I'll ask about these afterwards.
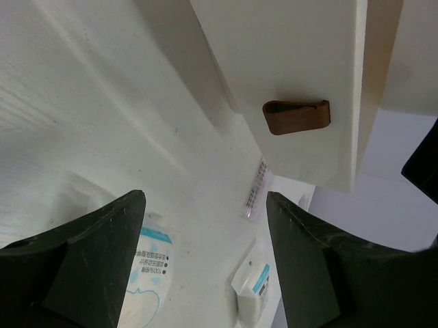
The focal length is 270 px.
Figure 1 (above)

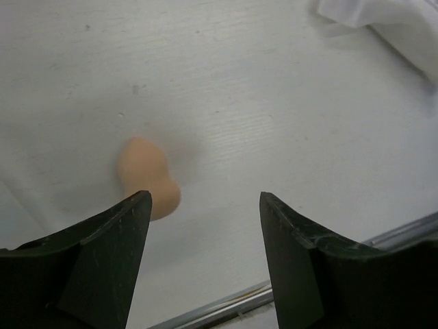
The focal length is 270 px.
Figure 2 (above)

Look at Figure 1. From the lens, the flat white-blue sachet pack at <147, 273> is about eight inches away.
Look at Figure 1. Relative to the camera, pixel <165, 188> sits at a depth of ten inches.
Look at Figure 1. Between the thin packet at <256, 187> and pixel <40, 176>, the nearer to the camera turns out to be pixel <40, 176>.
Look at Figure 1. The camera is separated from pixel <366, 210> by thirty-six inches.
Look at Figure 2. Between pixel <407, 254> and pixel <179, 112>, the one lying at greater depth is pixel <179, 112>.
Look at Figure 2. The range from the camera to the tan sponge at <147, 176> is seven inches.
